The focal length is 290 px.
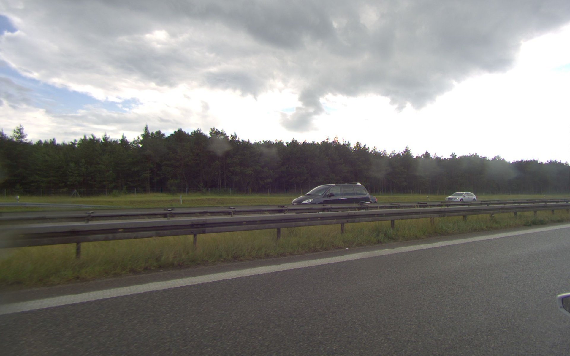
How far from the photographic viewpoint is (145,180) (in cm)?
5227

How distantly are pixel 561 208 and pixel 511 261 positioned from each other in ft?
45.9

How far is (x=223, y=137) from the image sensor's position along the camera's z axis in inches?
2023

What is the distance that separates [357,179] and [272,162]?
20877mm

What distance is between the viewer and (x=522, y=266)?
216 inches

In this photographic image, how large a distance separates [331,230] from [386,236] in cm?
171

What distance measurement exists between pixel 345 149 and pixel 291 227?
6288cm

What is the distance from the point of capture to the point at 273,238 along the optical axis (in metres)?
6.77

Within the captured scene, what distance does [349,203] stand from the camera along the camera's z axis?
12301 millimetres

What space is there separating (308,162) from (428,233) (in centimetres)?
5222

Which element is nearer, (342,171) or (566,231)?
(566,231)

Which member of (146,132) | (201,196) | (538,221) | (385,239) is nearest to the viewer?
(385,239)

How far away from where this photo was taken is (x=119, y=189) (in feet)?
145

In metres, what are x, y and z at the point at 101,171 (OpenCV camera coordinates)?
(-29.06, -1.26, 45.62)

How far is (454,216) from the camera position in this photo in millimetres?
11283

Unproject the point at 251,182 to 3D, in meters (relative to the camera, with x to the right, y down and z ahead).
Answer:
(-6.59, 0.38, 53.19)

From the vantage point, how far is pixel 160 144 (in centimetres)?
5512

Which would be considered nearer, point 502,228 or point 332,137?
point 502,228

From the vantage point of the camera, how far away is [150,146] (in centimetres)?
5357

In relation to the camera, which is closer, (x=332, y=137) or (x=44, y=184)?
(x=44, y=184)

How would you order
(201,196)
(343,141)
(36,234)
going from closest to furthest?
(36,234), (201,196), (343,141)

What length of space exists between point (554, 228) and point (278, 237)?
9.89 metres

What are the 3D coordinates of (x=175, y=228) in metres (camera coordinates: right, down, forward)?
(-2.11, 0.87, 5.52)
